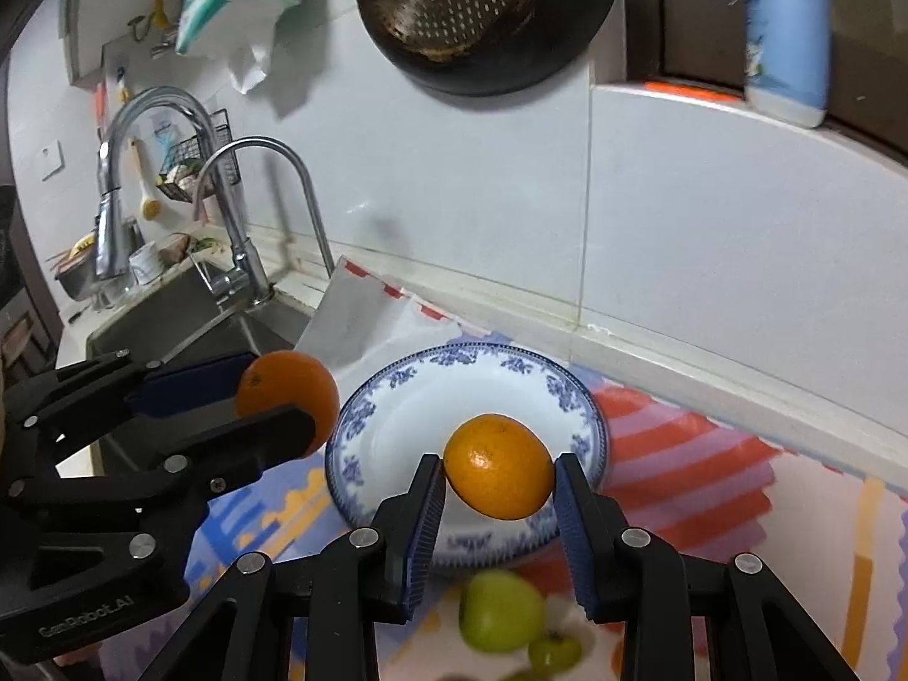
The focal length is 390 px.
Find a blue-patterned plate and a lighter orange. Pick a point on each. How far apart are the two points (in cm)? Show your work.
Blue-patterned plate: at (398, 418), depth ≈ 31.8 cm
Lighter orange: at (498, 466), depth ≈ 10.5 cm
Difference across the image ≈ 8.6 cm
Depth difference = 31.8 - 10.5 = 21.3 cm
Straight-line distance = √(difference across the image² + depth difference²) = √(8.6² + 21.3²) = 23.0 cm
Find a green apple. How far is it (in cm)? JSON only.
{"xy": [500, 619], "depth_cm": 16.3}
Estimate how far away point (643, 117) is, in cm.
20.3
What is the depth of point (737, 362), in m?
0.27
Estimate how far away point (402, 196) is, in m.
0.37
